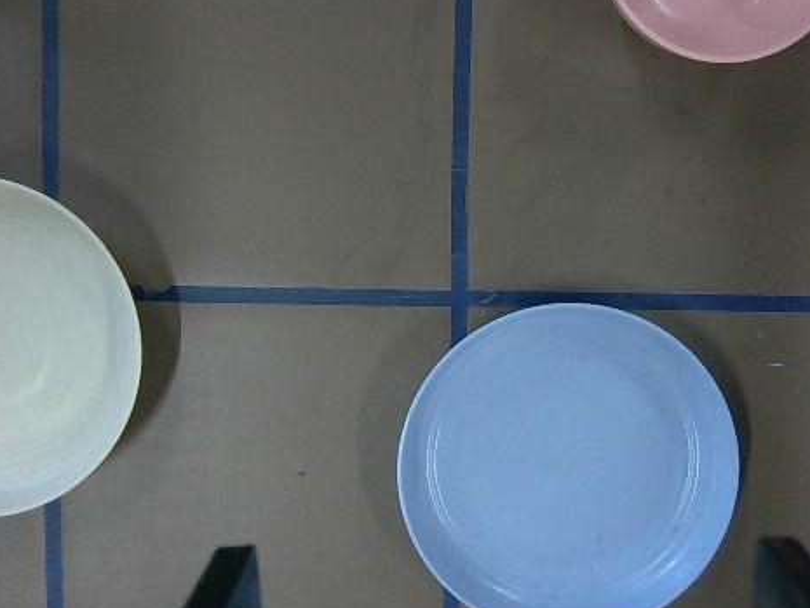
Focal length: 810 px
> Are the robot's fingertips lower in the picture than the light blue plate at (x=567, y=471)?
Yes
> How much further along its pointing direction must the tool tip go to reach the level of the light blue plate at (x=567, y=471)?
Around 33.0cm
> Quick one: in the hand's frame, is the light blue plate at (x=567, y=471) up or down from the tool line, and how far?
10.0cm down
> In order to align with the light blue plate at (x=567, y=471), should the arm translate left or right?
Right
